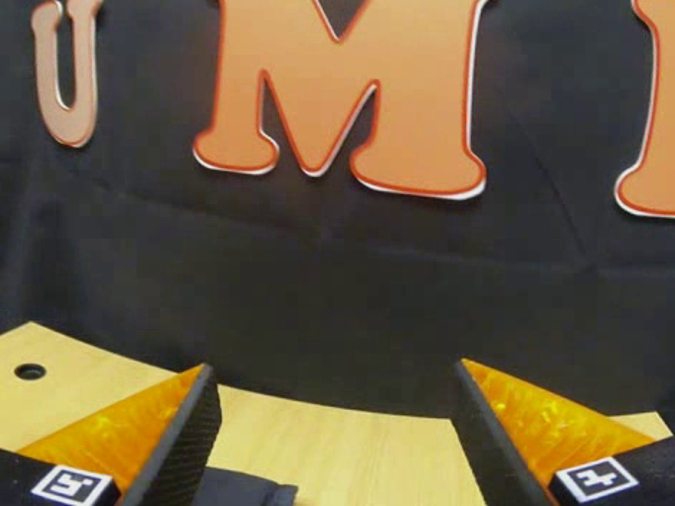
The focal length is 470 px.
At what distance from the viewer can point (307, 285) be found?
0.616 metres

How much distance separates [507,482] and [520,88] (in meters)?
0.469

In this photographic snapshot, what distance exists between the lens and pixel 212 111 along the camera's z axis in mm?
559

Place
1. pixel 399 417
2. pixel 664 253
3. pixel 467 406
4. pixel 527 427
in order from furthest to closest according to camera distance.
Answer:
pixel 399 417, pixel 664 253, pixel 467 406, pixel 527 427

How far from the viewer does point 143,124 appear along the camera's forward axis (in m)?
0.599

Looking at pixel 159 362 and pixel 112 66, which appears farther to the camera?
pixel 159 362

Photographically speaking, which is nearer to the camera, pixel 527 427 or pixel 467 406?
pixel 527 427

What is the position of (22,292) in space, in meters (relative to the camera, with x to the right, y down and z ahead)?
(-0.670, 0.131, 0.831)

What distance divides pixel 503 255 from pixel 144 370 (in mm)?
617

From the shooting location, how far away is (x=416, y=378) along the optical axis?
0.635 m

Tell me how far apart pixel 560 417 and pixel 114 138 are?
0.696 metres

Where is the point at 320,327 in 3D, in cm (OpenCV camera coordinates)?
(-2.3, 11.8, 63.8)

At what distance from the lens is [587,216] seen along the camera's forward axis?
49.0 centimetres

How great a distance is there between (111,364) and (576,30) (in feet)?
2.955

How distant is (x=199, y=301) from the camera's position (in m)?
0.680

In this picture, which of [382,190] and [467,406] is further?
[382,190]

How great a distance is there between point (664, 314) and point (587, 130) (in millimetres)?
312

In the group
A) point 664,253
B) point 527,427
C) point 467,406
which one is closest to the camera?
point 527,427

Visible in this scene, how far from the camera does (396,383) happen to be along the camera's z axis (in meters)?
0.646

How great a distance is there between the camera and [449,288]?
0.567m

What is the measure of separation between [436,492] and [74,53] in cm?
89.8

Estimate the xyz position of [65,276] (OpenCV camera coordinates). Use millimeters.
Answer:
(-506, 73, 765)

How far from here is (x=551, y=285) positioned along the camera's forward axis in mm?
535
